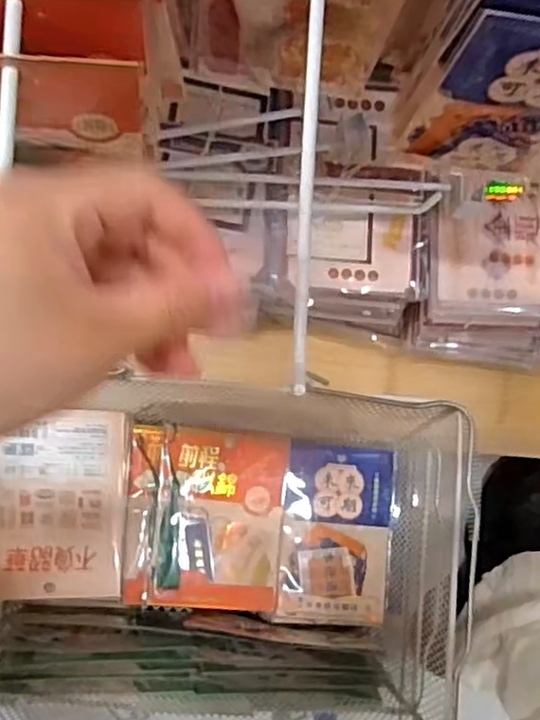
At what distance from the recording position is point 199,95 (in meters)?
0.552

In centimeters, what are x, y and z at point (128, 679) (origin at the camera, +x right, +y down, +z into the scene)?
(-10.7, 24.1, 48.3)

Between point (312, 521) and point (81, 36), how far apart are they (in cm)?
36.8

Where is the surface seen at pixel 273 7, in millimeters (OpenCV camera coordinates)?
(2, -170, 362)

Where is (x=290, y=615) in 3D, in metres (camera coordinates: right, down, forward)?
(0.016, 0.204, 0.517)

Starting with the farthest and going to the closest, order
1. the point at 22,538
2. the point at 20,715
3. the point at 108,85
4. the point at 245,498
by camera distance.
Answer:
the point at 20,715 > the point at 245,498 > the point at 22,538 > the point at 108,85

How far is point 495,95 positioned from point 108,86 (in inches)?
7.32

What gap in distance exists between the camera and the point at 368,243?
21.95 inches

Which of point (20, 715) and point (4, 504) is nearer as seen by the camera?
point (4, 504)

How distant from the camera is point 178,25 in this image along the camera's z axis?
1.325 ft

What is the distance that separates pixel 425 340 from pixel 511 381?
4.29 inches

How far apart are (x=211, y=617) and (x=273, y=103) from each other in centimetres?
40.0

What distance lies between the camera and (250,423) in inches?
20.87

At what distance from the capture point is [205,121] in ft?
1.804

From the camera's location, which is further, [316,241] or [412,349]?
[412,349]

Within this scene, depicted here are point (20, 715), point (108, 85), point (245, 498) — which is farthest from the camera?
point (20, 715)

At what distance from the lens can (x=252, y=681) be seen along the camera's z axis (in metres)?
0.476

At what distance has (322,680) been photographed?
1.606 ft

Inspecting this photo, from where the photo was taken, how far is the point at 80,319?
0.210 meters

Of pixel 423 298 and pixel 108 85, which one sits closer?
pixel 108 85

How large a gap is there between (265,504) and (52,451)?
0.543 feet

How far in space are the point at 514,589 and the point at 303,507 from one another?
0.199 meters

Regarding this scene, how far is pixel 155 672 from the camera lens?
476mm
